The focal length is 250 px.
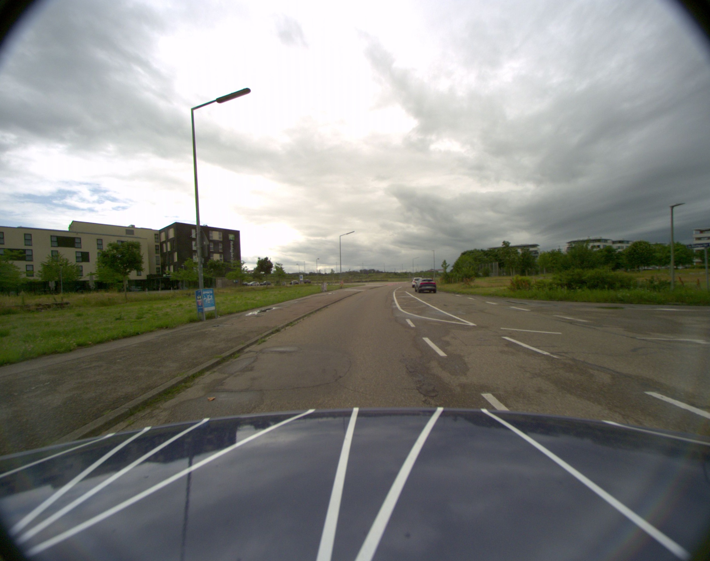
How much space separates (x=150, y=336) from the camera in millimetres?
7668

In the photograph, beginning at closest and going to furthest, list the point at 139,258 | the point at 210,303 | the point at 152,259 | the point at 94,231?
1. the point at 210,303
2. the point at 139,258
3. the point at 94,231
4. the point at 152,259

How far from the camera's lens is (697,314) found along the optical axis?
9.81 m

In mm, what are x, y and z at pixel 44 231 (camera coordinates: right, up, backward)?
(-62172, 10351, -49715)

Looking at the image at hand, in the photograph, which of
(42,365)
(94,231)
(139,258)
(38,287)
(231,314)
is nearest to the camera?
(42,365)

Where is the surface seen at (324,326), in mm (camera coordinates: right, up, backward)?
(-1147, -1571, -9064)

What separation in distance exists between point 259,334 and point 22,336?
7960mm

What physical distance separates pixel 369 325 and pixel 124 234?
3112 inches

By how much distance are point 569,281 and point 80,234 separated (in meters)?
83.0

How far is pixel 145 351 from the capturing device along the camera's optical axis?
6.18 meters

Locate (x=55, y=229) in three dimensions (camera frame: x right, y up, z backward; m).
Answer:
(-62.67, 11.13, -51.99)

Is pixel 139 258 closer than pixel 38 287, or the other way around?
pixel 139 258

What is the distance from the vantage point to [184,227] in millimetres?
60371

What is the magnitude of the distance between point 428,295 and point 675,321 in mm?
14724

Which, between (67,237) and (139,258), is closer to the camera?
(139,258)

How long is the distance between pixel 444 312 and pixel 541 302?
8345 millimetres

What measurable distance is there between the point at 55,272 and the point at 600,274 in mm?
68419

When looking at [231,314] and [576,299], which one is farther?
[576,299]

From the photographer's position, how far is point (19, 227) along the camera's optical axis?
47.4 meters

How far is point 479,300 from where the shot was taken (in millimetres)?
17126

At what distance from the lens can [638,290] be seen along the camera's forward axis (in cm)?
1420

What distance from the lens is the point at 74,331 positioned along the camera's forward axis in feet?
28.1

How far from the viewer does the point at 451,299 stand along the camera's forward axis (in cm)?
1871
